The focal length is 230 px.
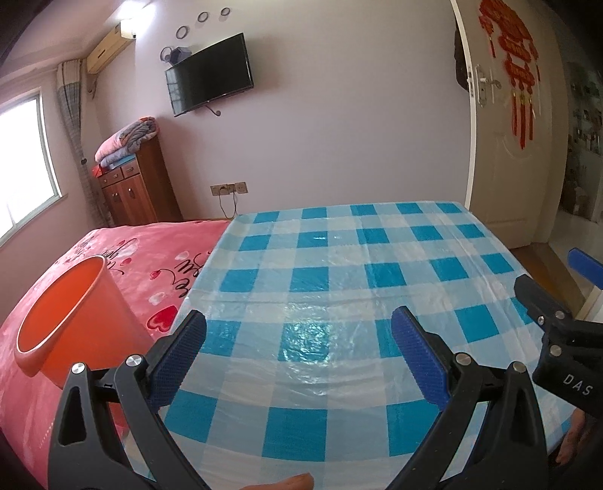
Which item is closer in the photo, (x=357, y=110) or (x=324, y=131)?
(x=357, y=110)

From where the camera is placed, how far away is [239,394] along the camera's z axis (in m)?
0.201

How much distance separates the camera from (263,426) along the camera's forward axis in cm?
17.0

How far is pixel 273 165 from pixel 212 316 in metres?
1.448

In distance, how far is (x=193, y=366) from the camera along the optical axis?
0.230 metres

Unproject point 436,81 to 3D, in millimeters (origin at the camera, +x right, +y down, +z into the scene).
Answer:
(838, -1002, 949)

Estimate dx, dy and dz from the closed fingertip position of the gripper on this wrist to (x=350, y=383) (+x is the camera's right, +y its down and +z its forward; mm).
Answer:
(53, 104, 71)

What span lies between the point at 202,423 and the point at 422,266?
37.1 centimetres

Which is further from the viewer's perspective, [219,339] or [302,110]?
[302,110]

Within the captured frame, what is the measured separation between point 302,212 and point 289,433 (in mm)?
459

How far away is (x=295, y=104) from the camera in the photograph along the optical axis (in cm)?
129.0

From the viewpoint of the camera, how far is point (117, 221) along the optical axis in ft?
6.588

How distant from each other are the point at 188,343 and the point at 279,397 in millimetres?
157

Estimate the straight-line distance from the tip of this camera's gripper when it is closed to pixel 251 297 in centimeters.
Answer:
21.2

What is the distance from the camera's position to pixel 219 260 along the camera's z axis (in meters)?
0.412

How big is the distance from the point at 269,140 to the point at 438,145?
1138 mm

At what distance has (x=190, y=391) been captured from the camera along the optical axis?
7.95 inches

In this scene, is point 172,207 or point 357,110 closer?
point 357,110

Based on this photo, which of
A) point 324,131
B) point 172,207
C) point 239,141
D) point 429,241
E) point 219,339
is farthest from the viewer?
point 172,207

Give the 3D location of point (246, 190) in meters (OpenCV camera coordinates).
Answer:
(-0.409, -0.435, 1.750)

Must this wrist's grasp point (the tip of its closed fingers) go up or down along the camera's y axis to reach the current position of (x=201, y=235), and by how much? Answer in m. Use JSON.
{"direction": "up", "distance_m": 0.072}

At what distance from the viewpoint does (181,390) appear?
201mm

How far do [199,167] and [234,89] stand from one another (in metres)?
0.757

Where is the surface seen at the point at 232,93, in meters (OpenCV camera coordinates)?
(-0.437, -1.009, 1.243)

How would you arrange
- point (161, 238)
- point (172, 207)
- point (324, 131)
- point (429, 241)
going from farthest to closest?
1. point (172, 207)
2. point (324, 131)
3. point (161, 238)
4. point (429, 241)

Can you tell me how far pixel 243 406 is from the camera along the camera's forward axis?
0.188 metres

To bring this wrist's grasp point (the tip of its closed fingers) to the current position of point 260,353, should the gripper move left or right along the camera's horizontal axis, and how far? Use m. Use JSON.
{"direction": "left", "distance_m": 0.044}
